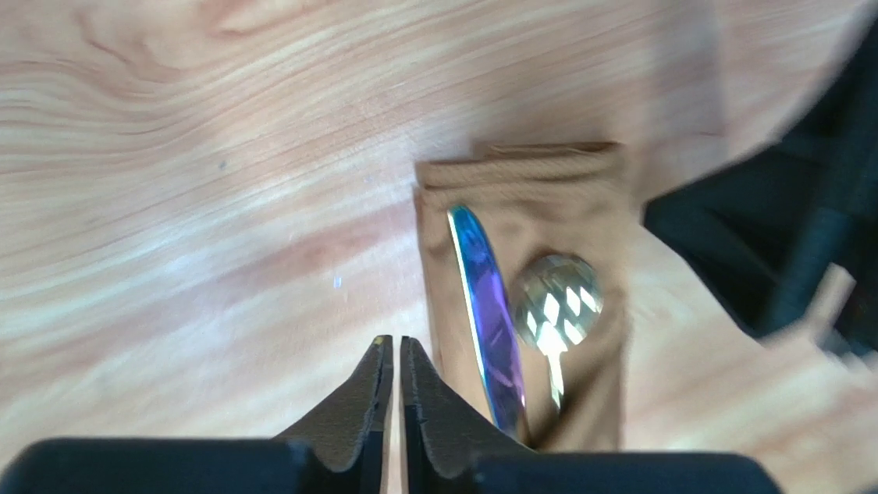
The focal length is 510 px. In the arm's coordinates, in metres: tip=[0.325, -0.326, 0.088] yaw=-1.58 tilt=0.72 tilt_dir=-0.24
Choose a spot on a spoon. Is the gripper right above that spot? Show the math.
Spoon: at (557, 299)
Where the gripper would land: (365, 300)
Error right in the picture ≈ 0.080 m
Error up in the picture ≈ 0.002 m
Picture right, in the arm's axes = (cos(yaw), sin(yaw)) = (cos(-1.58), sin(-1.58)) = (-0.009, -1.000)
Picture up, in the arm's axes = (-sin(yaw), cos(yaw)) = (1.000, -0.009)
Move = error right × picture right + error up × picture up = 0.080 × (-0.009, -1.000) + 0.002 × (1.000, -0.009) = (0.001, -0.080) m
Goal = tip + move = (0.325, -0.326) + (0.001, -0.080) = (0.326, -0.406) m
Length of the move = √(0.001² + (-0.080)²) = 0.080 m
Lined up (within 0.02 m)? 0.080 ≥ 0.02, so no
